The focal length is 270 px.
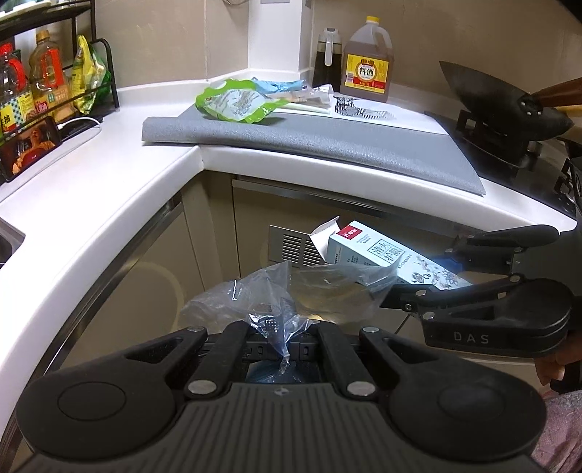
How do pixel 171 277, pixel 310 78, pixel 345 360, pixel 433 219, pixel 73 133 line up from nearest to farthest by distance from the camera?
pixel 345 360
pixel 433 219
pixel 171 277
pixel 73 133
pixel 310 78

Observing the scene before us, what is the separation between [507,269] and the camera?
0.479ft

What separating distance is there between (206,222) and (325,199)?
0.211 metres

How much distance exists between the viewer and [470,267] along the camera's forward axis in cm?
17.4

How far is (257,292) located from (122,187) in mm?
248

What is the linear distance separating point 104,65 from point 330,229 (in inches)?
27.63

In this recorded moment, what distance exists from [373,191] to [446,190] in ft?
0.319

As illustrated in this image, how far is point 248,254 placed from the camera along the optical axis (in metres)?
0.508

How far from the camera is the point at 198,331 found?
93mm

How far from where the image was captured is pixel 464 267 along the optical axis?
0.579 ft

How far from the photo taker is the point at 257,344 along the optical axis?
10.0 cm

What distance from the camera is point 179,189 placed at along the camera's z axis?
338 mm

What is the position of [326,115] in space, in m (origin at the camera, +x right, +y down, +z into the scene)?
(0.079, -0.237, 0.462)

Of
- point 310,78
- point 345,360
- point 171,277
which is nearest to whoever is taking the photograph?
point 345,360

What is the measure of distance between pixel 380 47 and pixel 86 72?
0.765 m

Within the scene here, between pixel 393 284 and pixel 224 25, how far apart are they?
2.171ft

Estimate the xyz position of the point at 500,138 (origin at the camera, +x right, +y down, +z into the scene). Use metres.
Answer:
(0.489, -0.235, 0.430)

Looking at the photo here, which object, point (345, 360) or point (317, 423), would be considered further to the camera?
point (345, 360)

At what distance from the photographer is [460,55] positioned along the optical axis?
1.829 feet

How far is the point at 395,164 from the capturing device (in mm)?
308

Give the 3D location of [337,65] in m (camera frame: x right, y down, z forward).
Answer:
(0.150, -0.505, 0.642)

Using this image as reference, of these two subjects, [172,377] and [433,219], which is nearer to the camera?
[172,377]

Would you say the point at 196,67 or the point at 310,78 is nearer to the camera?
the point at 196,67
